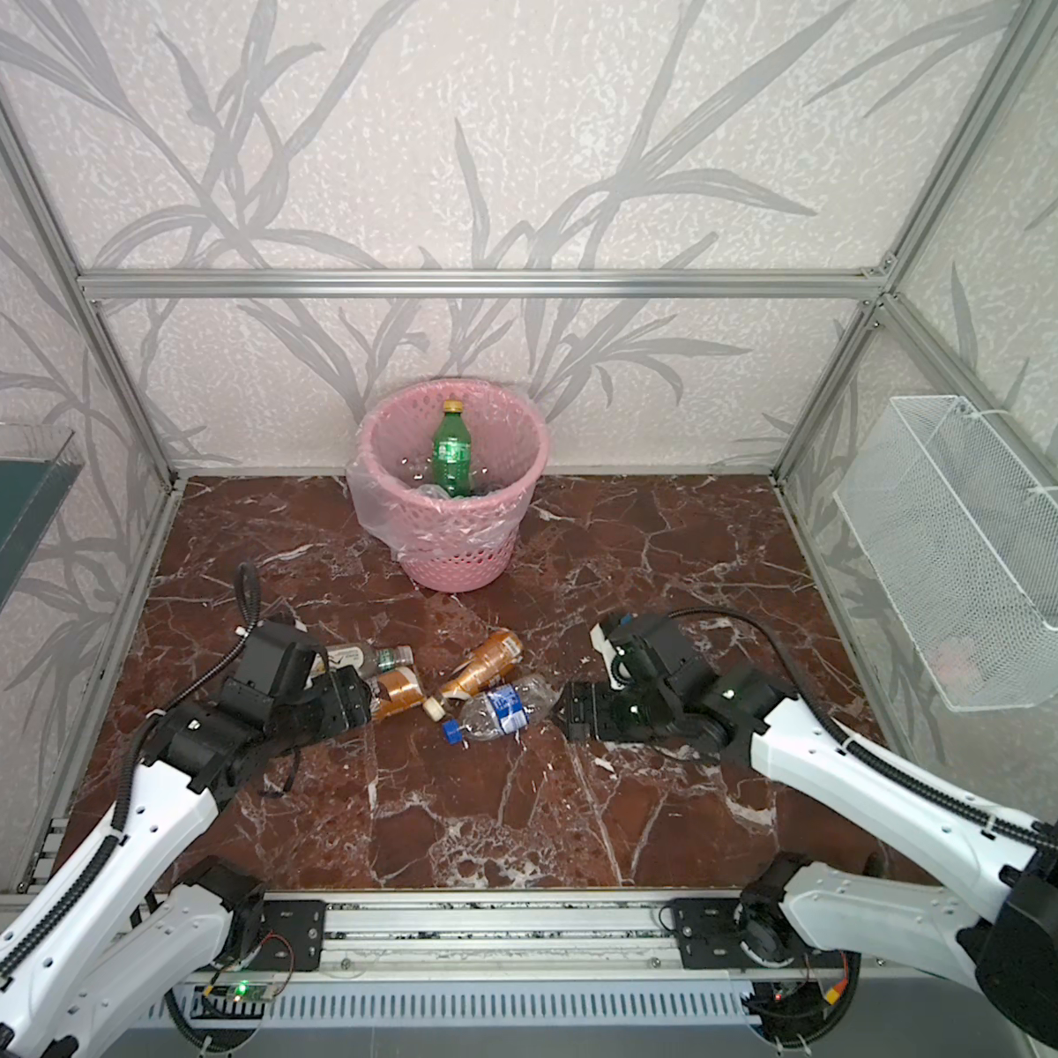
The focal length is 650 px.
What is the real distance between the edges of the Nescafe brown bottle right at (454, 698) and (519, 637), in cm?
12.5
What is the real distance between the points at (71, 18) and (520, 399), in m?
0.707
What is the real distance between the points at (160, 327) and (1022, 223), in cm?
118.0
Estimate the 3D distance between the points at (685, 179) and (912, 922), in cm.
87.3
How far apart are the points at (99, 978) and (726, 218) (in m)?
1.123
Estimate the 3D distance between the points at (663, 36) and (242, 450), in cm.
91.7
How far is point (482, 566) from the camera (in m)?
1.006
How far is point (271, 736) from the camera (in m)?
0.565
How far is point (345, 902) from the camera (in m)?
0.782
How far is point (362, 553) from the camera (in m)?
1.122
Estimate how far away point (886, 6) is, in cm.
74.3
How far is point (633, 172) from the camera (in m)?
0.877
